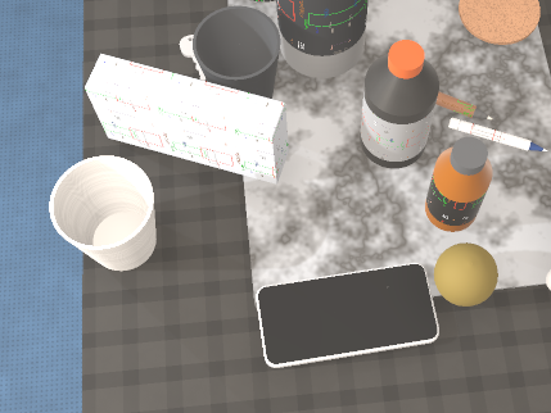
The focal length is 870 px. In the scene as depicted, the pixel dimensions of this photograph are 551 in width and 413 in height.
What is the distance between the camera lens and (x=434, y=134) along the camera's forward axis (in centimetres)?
85.8

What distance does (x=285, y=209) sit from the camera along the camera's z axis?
832 millimetres

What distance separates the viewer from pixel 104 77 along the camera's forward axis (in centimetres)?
79.0

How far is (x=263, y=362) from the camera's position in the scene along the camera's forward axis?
30.58 inches

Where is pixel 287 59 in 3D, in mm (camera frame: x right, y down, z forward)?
(12, -149, 894)

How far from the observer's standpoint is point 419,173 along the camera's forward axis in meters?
0.841

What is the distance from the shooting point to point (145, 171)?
85.9cm

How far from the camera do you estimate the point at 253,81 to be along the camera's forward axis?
0.795 metres

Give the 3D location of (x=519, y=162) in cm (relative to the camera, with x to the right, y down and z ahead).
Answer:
(23.8, -4.4, 84.1)

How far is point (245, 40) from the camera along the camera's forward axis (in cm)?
85.1

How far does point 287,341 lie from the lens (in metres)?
0.772
